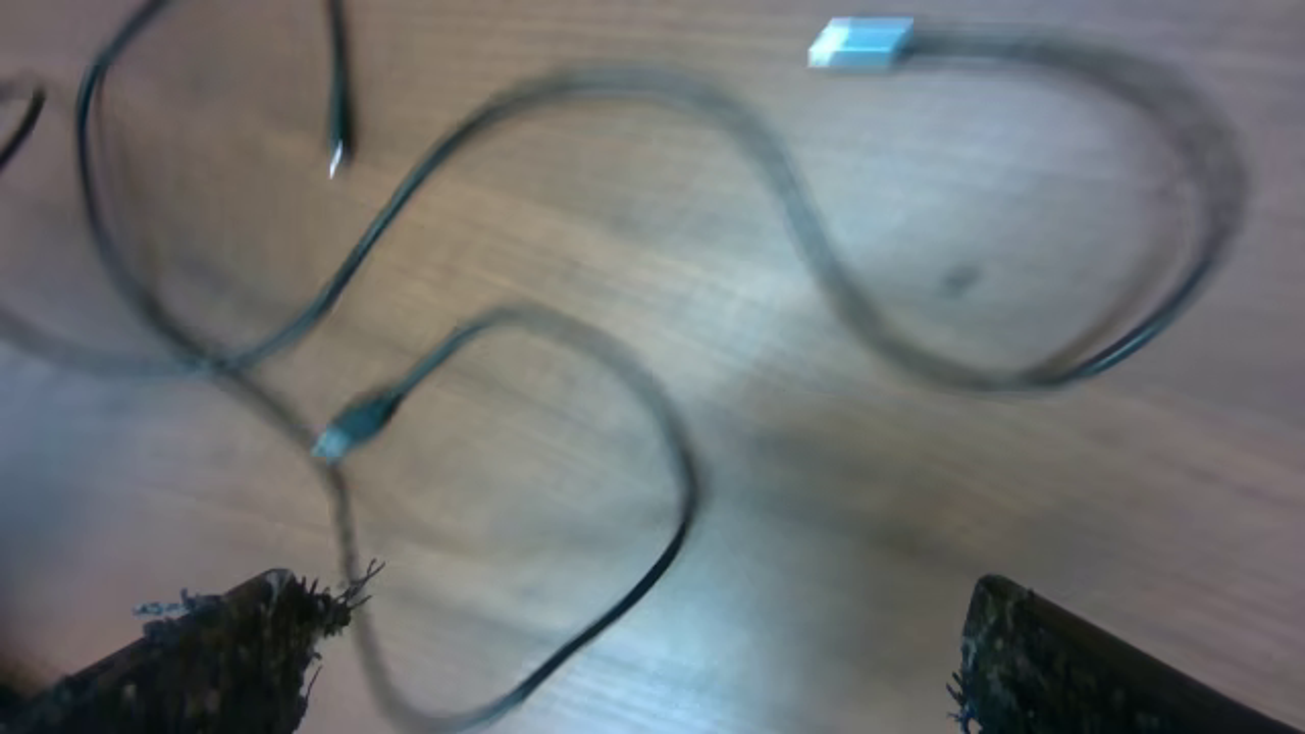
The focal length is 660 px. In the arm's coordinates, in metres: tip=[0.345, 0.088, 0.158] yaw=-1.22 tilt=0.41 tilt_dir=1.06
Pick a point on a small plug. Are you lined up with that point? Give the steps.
Small plug: pixel (359, 421)
Where the gripper would land: (767, 405)
Error right in the picture ≈ -0.188 m
Error up in the picture ≈ -0.019 m
Picture right, in the arm's axes = (cos(yaw), sin(yaw)) = (cos(-1.22), sin(-1.22)) = (0.344, -0.939)
Picture up, in the arm's axes = (-sin(yaw), cos(yaw)) = (0.939, 0.344)
Move = error right × picture right + error up × picture up = -0.188 × (0.344, -0.939) + (-0.019) × (0.939, 0.344) = (-0.083, 0.170) m
Target = tip + move = (0.345, 0.088) + (-0.083, 0.170) = (0.262, 0.258) m
Distance to move = √((-0.083)² + 0.170²) = 0.189 m
Lined up (within 0.02 m)? 0.189 ≥ 0.02, so no
